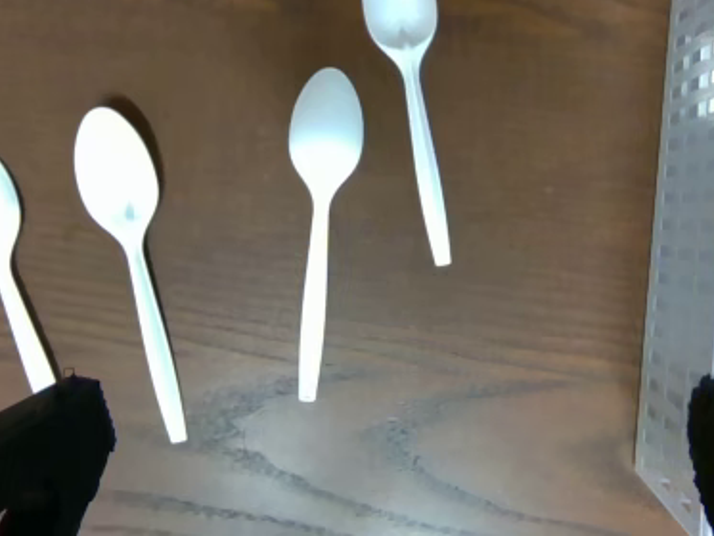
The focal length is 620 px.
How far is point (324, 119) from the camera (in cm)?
31.6
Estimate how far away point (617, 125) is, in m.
0.330
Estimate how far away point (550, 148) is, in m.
0.328
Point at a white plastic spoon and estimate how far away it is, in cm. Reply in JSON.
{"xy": [324, 127], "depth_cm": 31.5}
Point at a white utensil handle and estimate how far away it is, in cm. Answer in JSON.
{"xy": [163, 374], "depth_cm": 30.9}
